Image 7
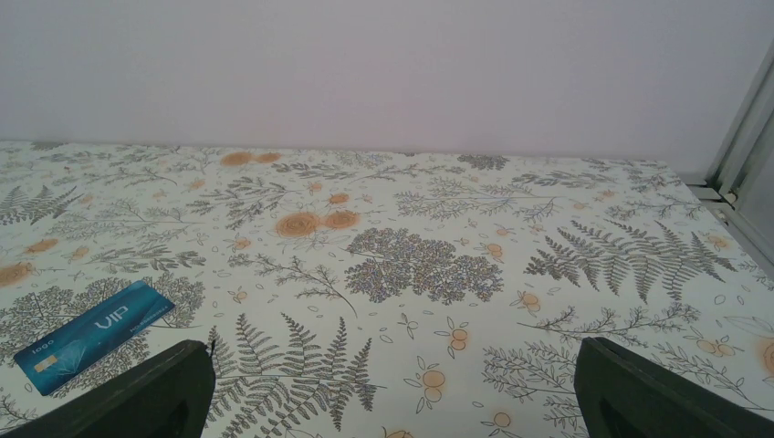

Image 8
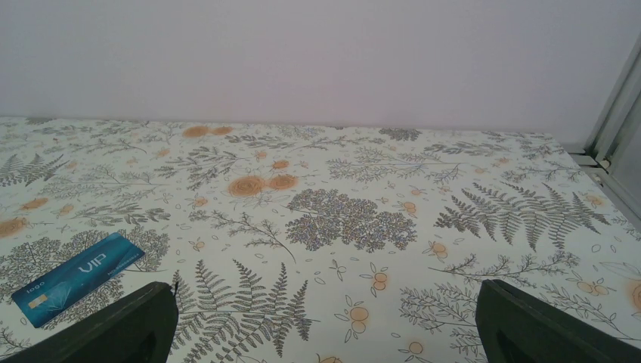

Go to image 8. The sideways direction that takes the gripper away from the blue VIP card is right.
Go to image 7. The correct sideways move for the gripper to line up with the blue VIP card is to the left.
